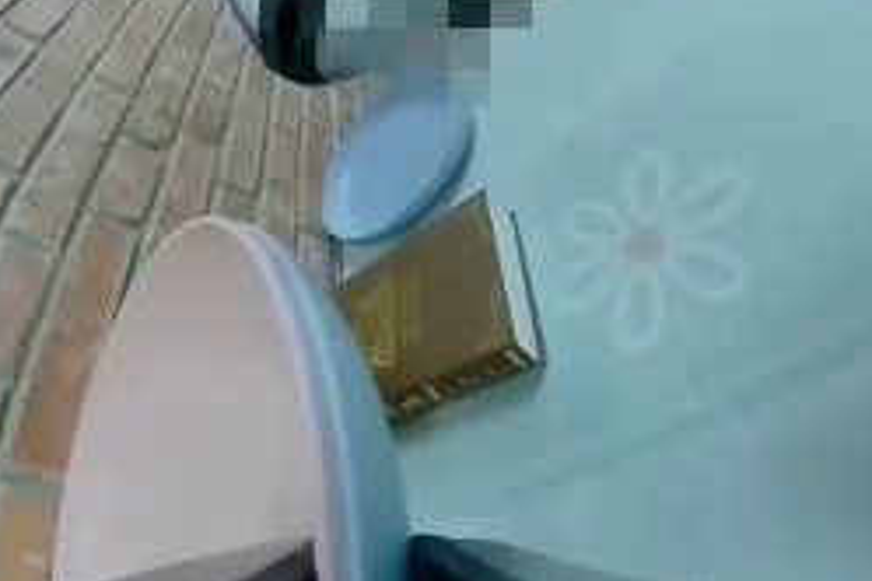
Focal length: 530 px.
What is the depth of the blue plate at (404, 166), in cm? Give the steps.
True size: about 24.6 cm
Edge pixels: (327, 232), (458, 101)
Apparent size = sqrt((458 - 327)^2 + (232 - 101)^2) = 185 px
Distance = focal length * true size / apparent size = 530 * 24.6 / 185 = 70.5 cm
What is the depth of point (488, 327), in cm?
41.9
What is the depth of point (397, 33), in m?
0.091
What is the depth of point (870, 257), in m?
0.260
